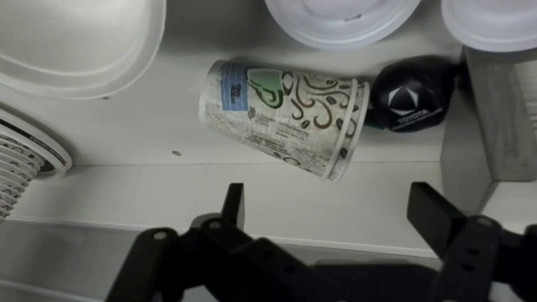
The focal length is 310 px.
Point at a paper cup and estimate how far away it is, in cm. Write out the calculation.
Location: (282, 110)
Edges: (207, 76), (346, 132)
Span in the image = √((346 − 207)² + (132 − 76)²) = 150 px
Physical span ≈ 11.7 cm
Distance = focal length × physical span ÷ span in the image = 310 × 11.7 ÷ 150 = 24.2 cm
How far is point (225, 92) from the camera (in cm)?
24.4
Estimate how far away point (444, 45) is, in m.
0.220
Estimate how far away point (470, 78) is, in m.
0.200
